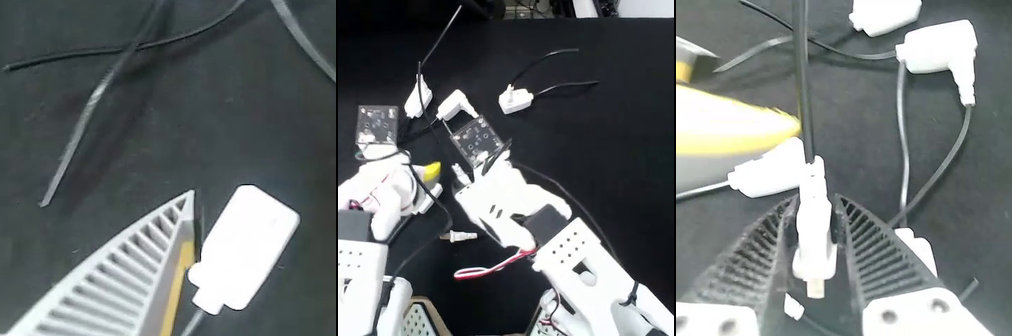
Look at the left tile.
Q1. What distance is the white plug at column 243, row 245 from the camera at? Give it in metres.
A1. Estimated at 0.202m.

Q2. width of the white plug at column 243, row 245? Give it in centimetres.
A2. 3.2cm

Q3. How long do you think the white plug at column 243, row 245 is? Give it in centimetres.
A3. 5.9cm end to end.

